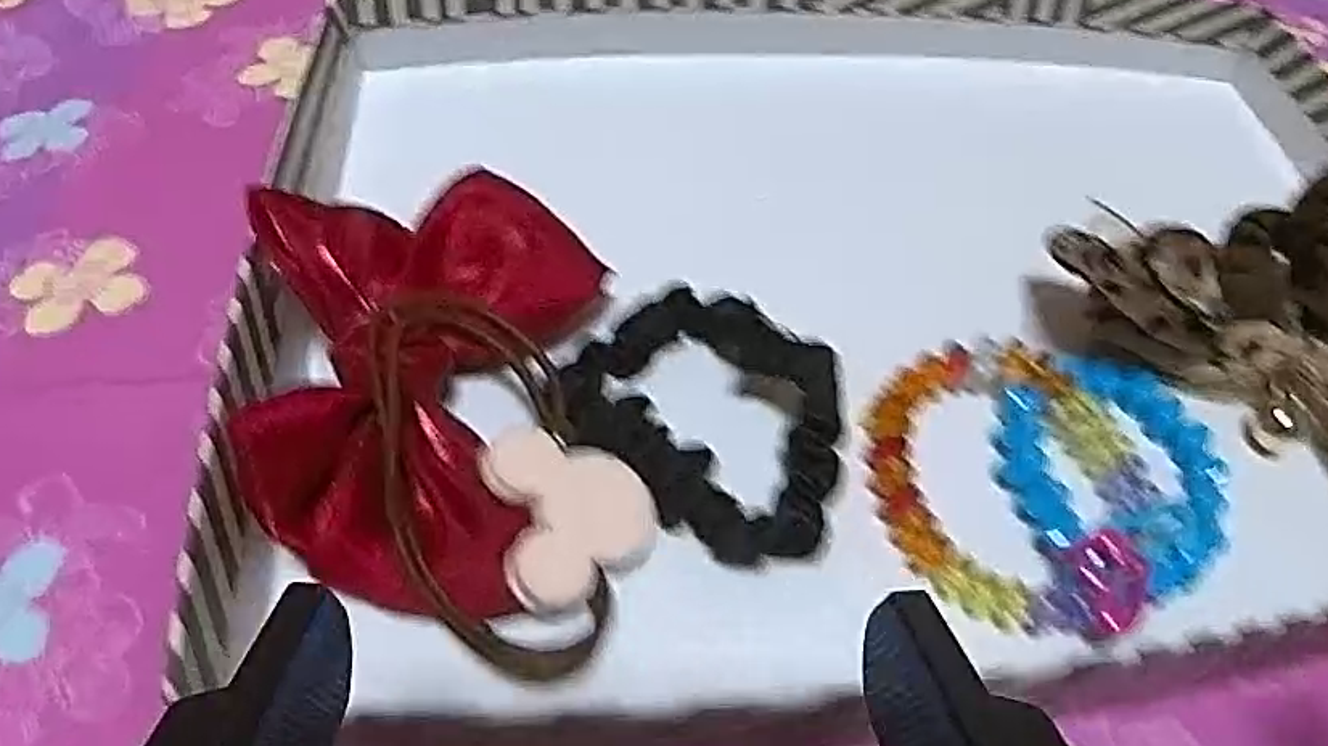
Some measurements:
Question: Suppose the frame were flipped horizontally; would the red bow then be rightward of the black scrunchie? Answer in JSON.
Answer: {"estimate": "yes"}

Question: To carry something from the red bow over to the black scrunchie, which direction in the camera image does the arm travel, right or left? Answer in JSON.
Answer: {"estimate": "right"}

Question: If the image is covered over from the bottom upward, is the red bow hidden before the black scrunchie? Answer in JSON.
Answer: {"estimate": "yes"}

